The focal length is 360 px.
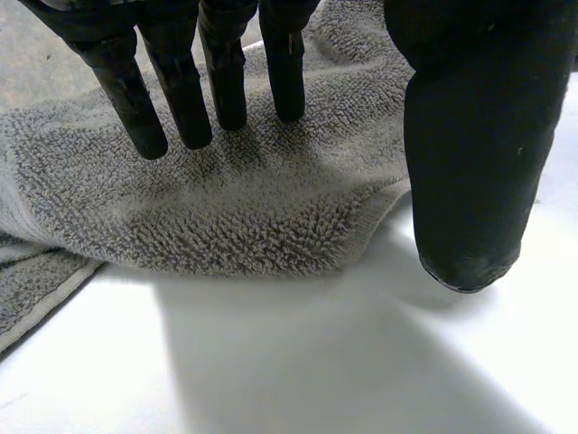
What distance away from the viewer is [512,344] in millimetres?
105

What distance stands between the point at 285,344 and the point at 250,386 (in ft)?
0.055

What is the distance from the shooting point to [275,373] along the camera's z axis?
111 millimetres

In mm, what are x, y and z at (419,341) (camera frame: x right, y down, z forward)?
(40, 38, 110)

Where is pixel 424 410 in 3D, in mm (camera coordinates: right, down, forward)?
(37, 52, 97)

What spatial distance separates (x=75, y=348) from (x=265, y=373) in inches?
2.94

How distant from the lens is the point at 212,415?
105mm

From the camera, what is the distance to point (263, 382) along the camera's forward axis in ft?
0.360

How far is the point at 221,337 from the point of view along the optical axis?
12.3cm

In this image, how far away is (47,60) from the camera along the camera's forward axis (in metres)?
0.578

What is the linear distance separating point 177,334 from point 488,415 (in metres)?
0.100

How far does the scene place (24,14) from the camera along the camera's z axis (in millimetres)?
544

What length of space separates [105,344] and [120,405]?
0.026m

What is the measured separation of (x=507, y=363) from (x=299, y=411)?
0.062 meters

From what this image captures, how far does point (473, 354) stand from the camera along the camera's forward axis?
104mm

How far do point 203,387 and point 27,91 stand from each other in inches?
26.66

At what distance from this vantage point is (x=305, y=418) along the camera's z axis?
100 mm

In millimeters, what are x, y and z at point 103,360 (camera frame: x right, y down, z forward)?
(-66, 50, 125)
